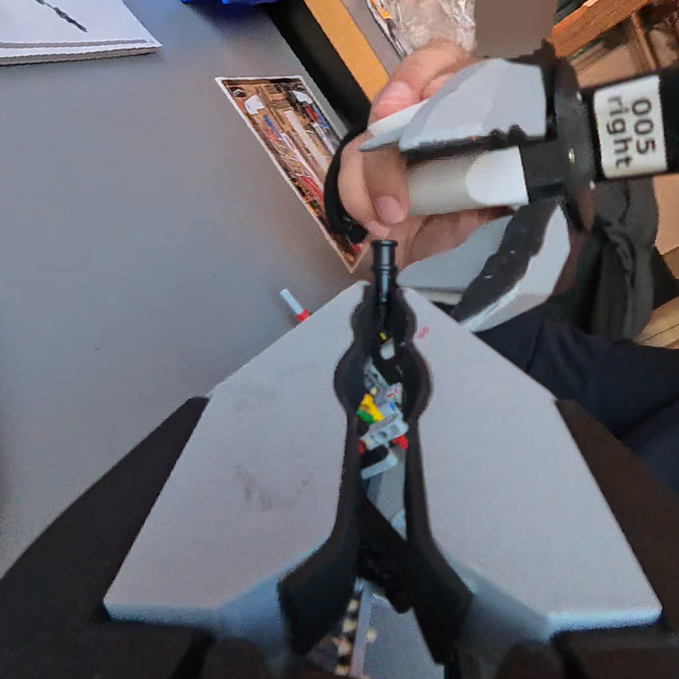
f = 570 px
Along the viewing direction, how far away is the black pin near [382, 262]?
Answer:
135 millimetres
The grey counter near [87, 194] — depth?
Answer:
239 millimetres
What distance separates the black pin near [382, 262] from the grey counter near [87, 194]?
Answer:
156 millimetres
Give the 3D distance separating the spot at pixel [337, 522] and the spot at pixel [502, 387].
Answer:
39 millimetres
Tell me whether the spot at pixel [399, 166] is closer to the camera than the spot at pixel [62, 492].
Answer:
no
